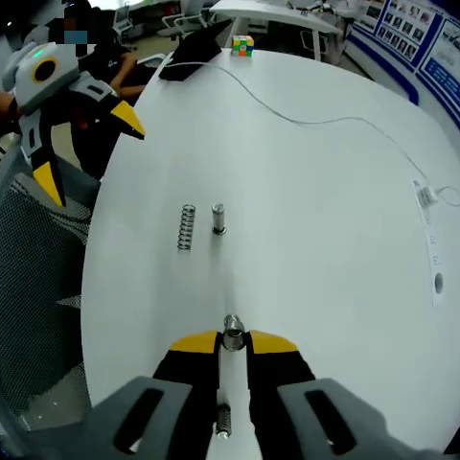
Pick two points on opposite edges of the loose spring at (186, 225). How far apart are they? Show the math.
Real size ≈ 5.4 cm
Opposite edges: (183, 250), (189, 205)
Size in pixels = √((189 - 183)² + (250 - 205)²) = 45 px
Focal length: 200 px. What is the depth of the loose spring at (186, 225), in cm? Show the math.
Depth = focal length × real size / size in pixels = 200 × 5.4 / 45 = 24.0 cm
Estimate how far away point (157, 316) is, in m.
0.206
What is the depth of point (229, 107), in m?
0.309
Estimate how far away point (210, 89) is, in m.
0.328
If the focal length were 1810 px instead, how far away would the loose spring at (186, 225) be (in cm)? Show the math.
Depth = focal length × real size / size in pixels = 1810 × 5.4 / 45 = 217.2 cm
